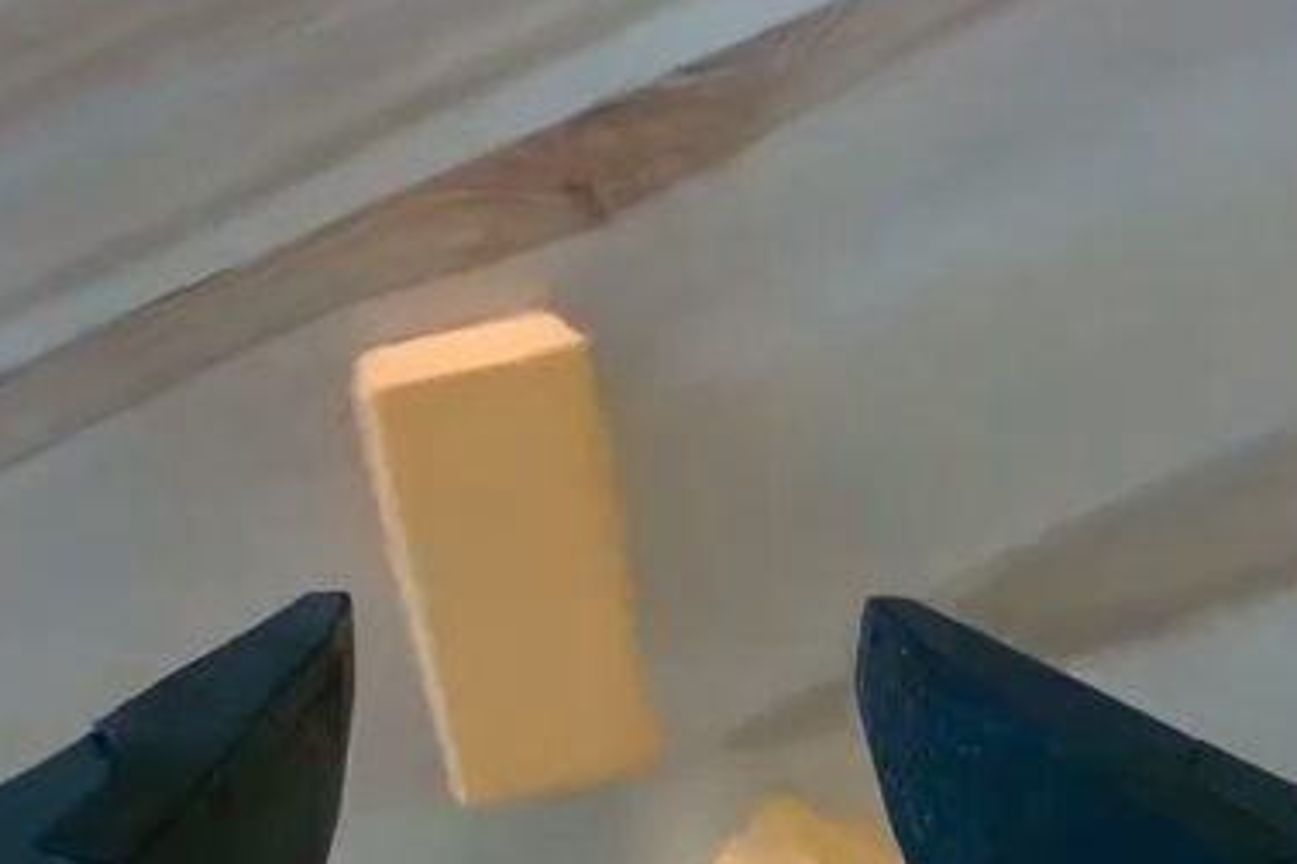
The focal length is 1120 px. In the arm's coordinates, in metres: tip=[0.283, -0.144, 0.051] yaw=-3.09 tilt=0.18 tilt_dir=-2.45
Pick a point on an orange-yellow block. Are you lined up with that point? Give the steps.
Orange-yellow block: pixel (473, 397)
Going straight down, the gripper lands at: (564, 545)
Offset right in the picture ≈ -0.012 m
Offset up in the picture ≈ 0.020 m
Picture right, in the arm's axes = (cos(yaw), sin(yaw)) = (cos(-3.09), sin(-3.09)) = (-0.999, -0.052)
Picture up, in the arm's axes = (-sin(yaw), cos(yaw)) = (0.052, -0.999)
Move = offset right × picture right + offset up × picture up = -0.012 × (-0.999, -0.052) + 0.020 × (0.052, -0.999) = (0.013, -0.019) m
Goal = tip + move = (0.283, -0.144) + (0.013, -0.019) = (0.296, -0.163) m
Distance to move = √(0.013² + (-0.019)²) = 0.023 m
Lined up (within 0.02 m)? 0.023 ≥ 0.02, so no
